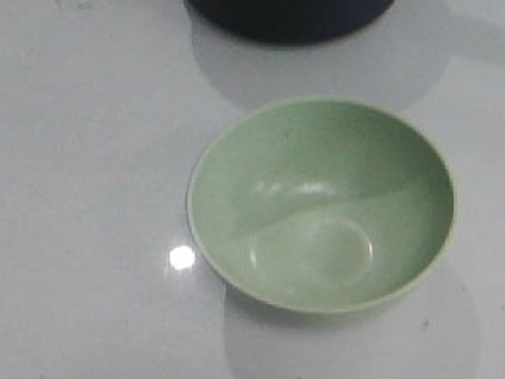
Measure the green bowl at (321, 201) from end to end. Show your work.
Physical size ≈ 13.3 cm
Edges: (189, 205), (452, 205)
Size in the image = 452 - 189 = 263 px
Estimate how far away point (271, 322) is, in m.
0.41
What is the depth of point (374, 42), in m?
0.52
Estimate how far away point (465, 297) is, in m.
0.42
